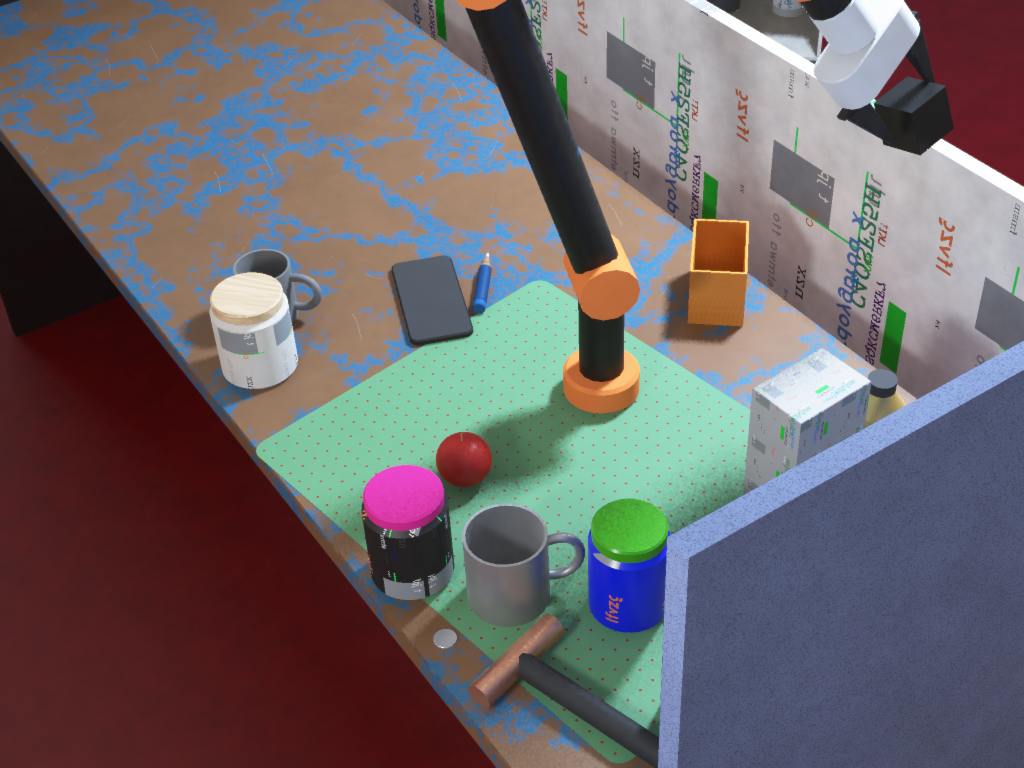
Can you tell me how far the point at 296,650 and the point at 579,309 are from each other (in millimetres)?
895

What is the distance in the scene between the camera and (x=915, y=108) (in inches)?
60.91

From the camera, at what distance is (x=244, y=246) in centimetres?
198.1

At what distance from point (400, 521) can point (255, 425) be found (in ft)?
1.134

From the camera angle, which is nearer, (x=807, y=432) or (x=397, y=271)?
(x=807, y=432)

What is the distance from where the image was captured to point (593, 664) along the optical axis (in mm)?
1450

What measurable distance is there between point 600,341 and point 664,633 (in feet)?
2.440

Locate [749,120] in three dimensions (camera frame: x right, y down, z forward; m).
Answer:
(0.303, -0.337, 1.938)

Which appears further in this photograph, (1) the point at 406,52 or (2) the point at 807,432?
(1) the point at 406,52

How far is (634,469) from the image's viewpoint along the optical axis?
5.395ft

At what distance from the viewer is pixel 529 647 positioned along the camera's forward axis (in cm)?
143.7

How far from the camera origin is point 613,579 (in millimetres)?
1423

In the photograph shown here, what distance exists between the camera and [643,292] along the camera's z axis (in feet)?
6.151

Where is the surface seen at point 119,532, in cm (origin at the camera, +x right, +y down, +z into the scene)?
(-64.5, 24.4, 249.1)

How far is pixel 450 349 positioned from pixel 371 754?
0.672 m

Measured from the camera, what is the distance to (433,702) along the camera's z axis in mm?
2210

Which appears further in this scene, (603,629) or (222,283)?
(222,283)

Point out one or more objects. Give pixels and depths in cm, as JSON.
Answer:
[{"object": "jar", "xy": [408, 532], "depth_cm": 145.2}, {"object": "coin", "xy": [445, 638], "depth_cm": 147.9}]
